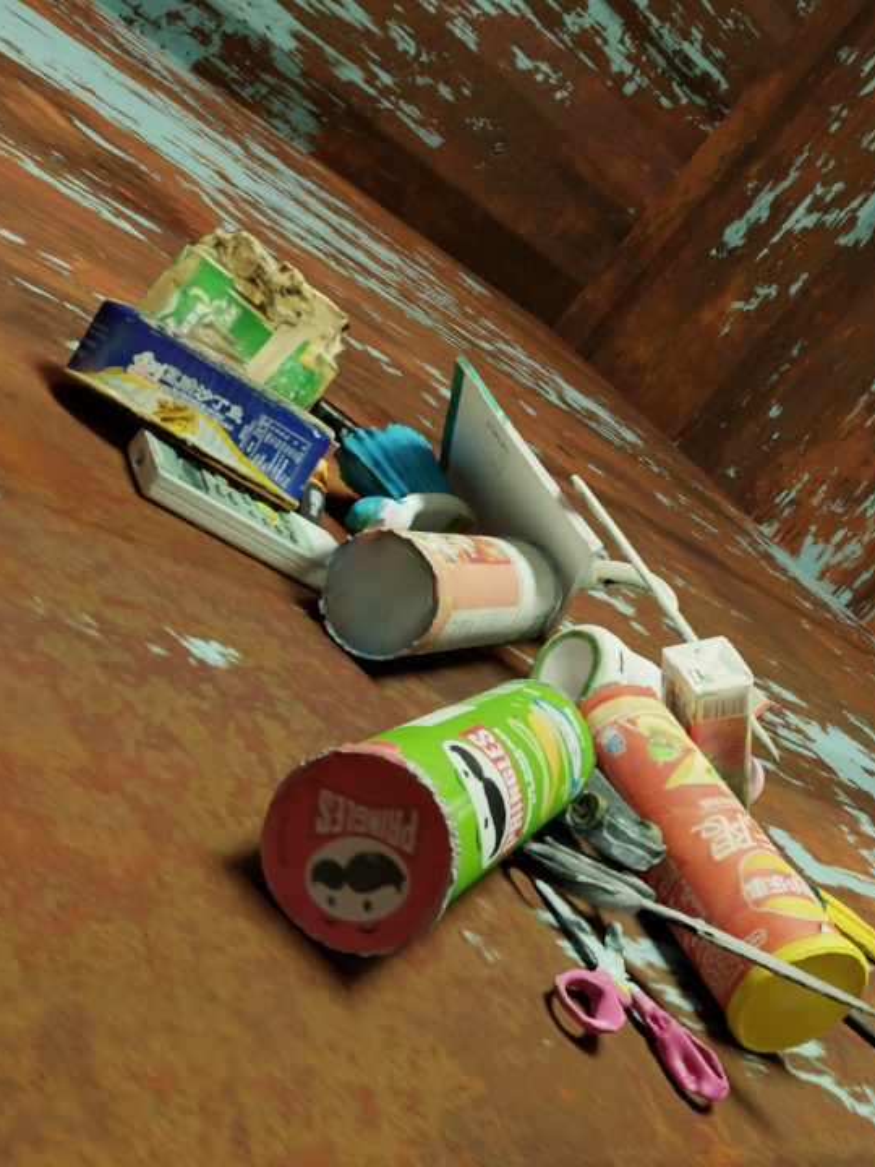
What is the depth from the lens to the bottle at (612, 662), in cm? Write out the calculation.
Edges: (541, 647), (764, 777)
True span across the line of sight ≈ 16.4 cm
Span in pixels = √((764 − 541)² + (777 − 647)²) = 258 px
Focal length ≈ 1490 px
Depth = focal length × true span / span in pixels = 1490 × 16.4 / 258 = 94.7 cm
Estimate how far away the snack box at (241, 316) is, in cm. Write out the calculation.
Edges: (174, 258), (337, 373)
True span across the line of sight ≈ 12.6 cm
Span in pixels = √((337 − 174)² + (373 − 258)²) = 199 px
Depth = focal length × true span / span in pixels = 1490 × 12.6 / 199 = 94.3 cm
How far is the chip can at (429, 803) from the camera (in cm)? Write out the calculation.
Edges: (290, 921), (549, 685)
True span across the line of sight ≈ 14.5 cm
Span in pixels = √((549 − 290)² + (921 − 685)²) = 350 px
Depth = focal length × true span / span in pixels = 1490 × 14.5 / 350 = 61.7 cm
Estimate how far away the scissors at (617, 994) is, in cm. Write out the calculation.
Edges: (534, 876), (708, 1107)
True span across the line of sight ≈ 12.6 cm
Span in pixels = √((708 − 534)² + (1107 − 876)²) = 289 px
Depth = focal length × true span / span in pixels = 1490 × 12.6 / 289 = 65.0 cm
